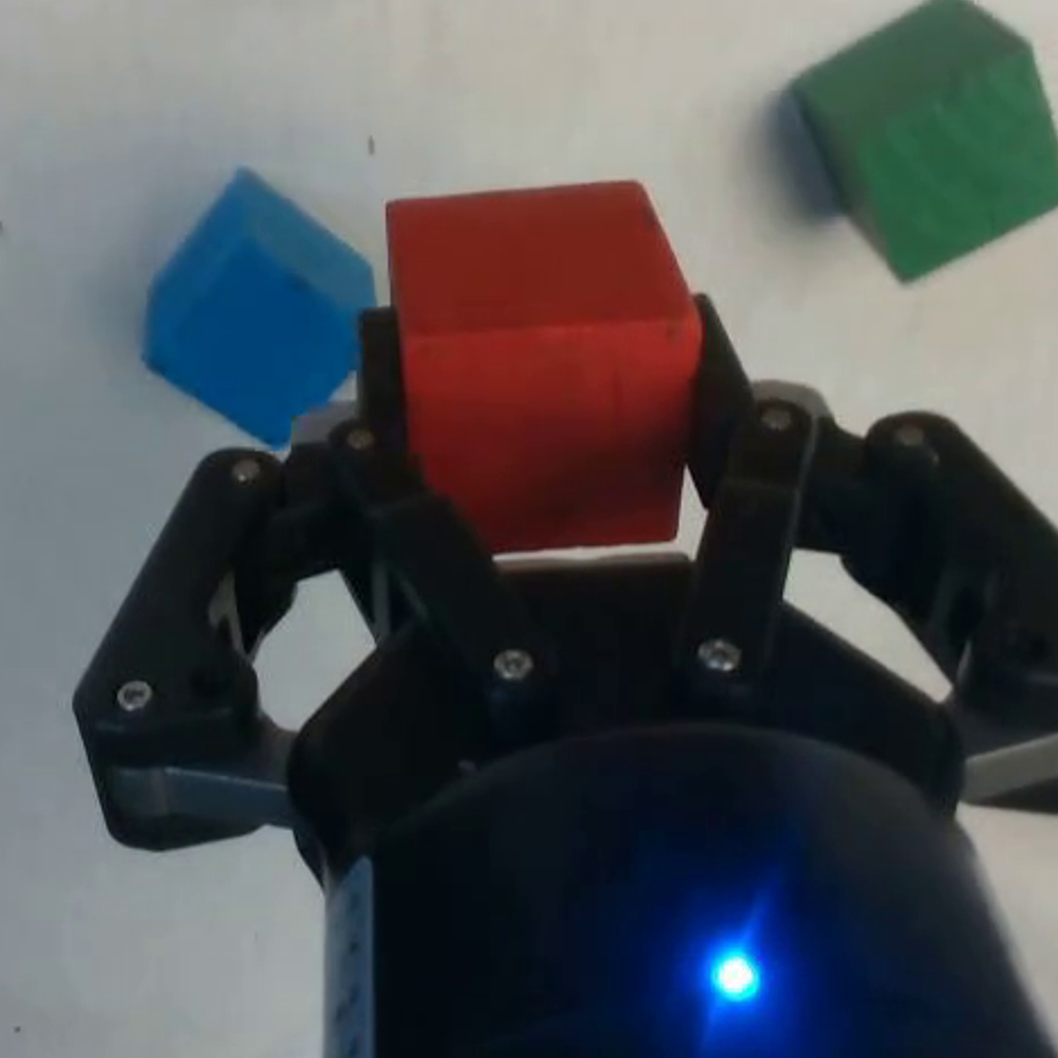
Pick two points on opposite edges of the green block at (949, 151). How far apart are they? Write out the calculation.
Physical size ≈ 6.6 cm
Edge pixels: (885, 28), (994, 236)
Apparent size = √((994 - 885)² + (236 - 28)²) = 235 px
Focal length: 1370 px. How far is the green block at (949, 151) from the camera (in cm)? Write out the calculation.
Depth = focal length · physical size / apparent size = 1370 · 6.6 / 235 = 38.5 cm
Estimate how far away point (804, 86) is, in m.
0.39
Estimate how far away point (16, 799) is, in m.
0.56
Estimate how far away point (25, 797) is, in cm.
56.4
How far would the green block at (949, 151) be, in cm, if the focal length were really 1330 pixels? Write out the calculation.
Depth = focal length · physical size / apparent size = 1330 · 6.6 / 235 = 37.4 cm
